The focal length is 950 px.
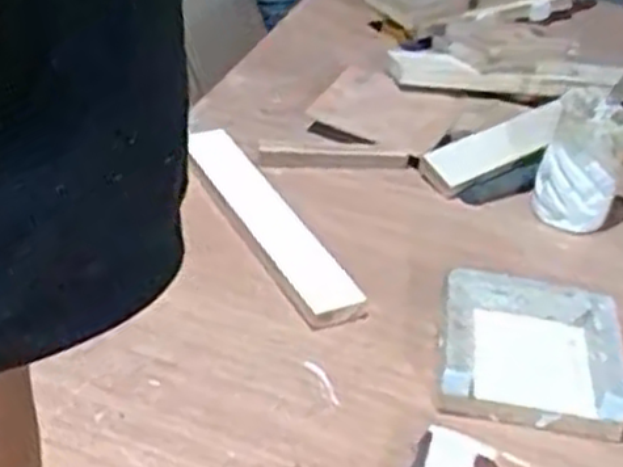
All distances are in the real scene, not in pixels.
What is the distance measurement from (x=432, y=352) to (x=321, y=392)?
0.094m

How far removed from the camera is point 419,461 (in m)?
0.606

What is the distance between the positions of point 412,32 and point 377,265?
0.427 m

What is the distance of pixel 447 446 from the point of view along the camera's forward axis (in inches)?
23.73

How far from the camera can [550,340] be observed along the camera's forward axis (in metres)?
0.695

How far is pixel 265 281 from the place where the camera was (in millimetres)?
747

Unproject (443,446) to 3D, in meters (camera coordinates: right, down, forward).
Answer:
(0.082, 0.133, 0.604)

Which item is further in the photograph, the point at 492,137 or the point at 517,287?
the point at 492,137

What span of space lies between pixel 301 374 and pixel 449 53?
20.36 inches

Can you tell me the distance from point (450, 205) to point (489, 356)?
0.633 ft

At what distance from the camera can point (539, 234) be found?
849 millimetres

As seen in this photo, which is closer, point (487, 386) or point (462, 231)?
point (487, 386)

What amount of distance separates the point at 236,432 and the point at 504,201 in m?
0.375

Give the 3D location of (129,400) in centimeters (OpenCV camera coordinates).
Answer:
(-12.2, 11.2, 63.8)

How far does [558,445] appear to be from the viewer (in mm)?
641

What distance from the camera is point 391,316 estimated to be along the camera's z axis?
0.744 meters

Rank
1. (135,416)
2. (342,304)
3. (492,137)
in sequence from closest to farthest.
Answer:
(135,416) < (342,304) < (492,137)

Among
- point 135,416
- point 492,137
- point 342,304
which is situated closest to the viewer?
point 135,416

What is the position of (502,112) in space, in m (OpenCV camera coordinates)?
(0.194, -0.123, 0.978)

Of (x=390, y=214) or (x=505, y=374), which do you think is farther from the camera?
(x=390, y=214)

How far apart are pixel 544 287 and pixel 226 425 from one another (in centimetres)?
26.3

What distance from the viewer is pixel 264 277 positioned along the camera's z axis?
750mm

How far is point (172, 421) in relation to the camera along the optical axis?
2.075ft
